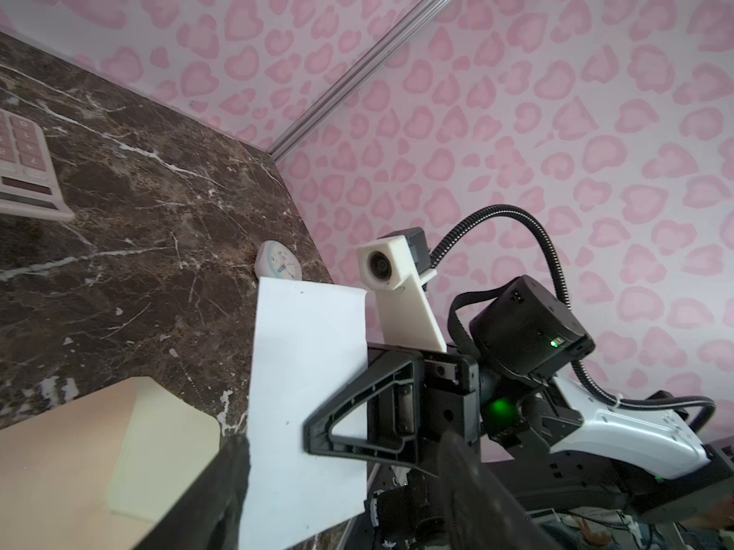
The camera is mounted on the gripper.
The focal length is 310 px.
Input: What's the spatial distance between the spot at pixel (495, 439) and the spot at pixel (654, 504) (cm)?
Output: About 22.8 cm apart.
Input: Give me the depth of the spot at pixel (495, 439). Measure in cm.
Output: 28.4 cm.
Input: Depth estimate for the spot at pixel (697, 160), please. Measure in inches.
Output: Maybe 24.3 in.
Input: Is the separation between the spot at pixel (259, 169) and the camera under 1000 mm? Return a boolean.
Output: true
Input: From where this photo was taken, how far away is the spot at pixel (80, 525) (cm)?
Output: It's roughly 21.1 cm from the lens.
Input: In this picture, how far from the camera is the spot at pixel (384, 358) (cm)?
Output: The spot at pixel (384, 358) sits about 20.5 cm away.
